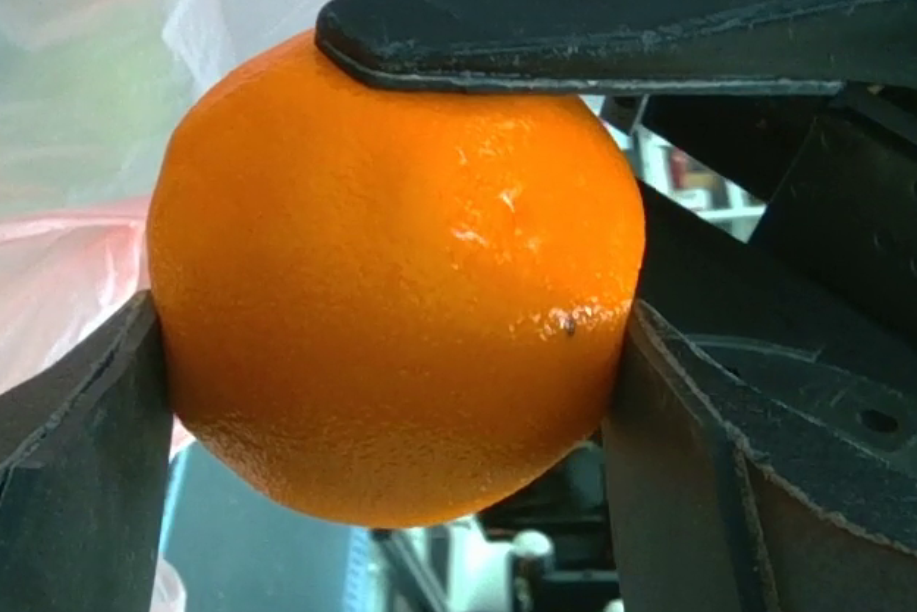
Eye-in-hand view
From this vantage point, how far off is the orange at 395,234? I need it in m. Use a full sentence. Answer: Along the camera's viewing axis, the orange at 395,234 is 0.114 metres out.
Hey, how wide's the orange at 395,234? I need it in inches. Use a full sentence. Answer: The real width of the orange at 395,234 is roughly 2.5 inches.
